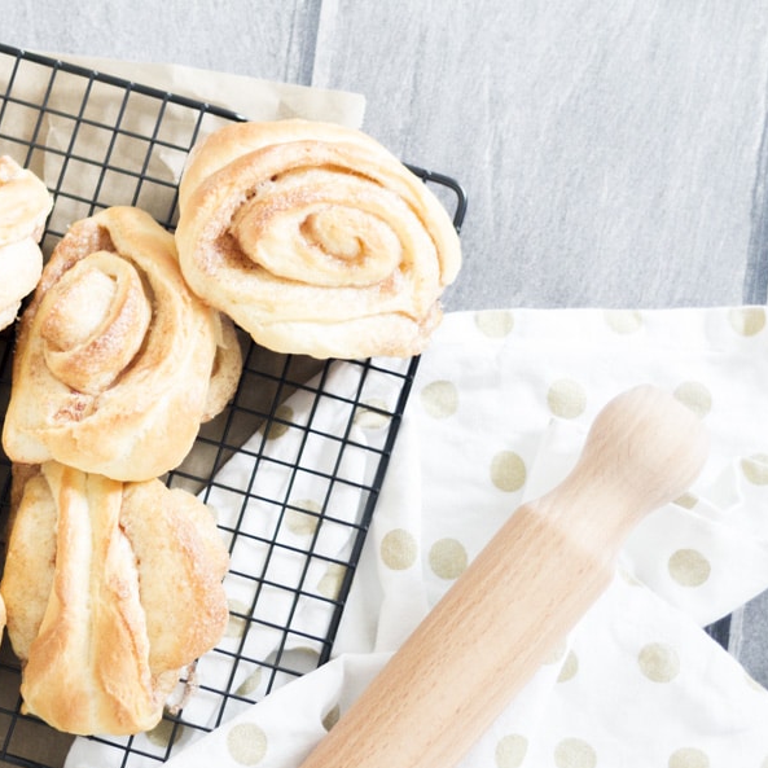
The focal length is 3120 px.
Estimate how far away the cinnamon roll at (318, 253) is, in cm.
118.8
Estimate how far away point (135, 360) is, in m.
1.189
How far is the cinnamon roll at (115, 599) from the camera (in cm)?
118.7
